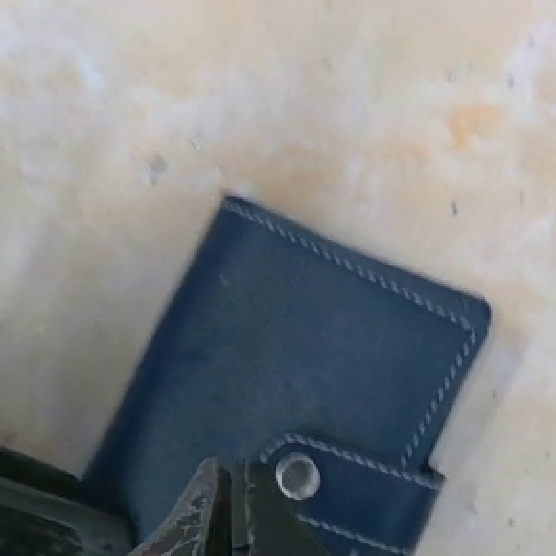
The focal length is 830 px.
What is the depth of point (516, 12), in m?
0.214
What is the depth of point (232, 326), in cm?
21.4
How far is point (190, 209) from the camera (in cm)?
22.6
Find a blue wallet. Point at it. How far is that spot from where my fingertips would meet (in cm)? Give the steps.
Where the fingertips would meet: pixel (237, 476), depth ≈ 14.9 cm
Blue wallet: pixel (311, 347), depth ≈ 21.0 cm
Forward = object depth - fingertip depth = 21.0 - 14.9 = 6.1 cm
Right of the fingertips ≈ 1.7 cm
Down from the fingertips ≈ -2.4 cm
Distance = √(forward² + right² + down²) = √(6.1² + 1.7² + (-2.4)²) = 6.8 cm
